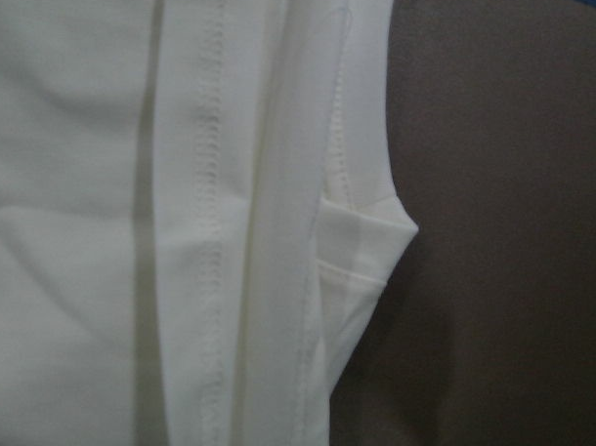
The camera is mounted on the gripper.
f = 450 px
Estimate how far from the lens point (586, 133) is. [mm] I'd estimate 178 mm.
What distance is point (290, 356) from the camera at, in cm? I'd estimate 14.1 cm.
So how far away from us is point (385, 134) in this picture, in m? 0.160 m.
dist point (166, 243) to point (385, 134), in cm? approx 8.3 cm
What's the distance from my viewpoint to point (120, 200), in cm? Somewhere near 14.0 cm.
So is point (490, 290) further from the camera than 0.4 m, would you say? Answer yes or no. No.
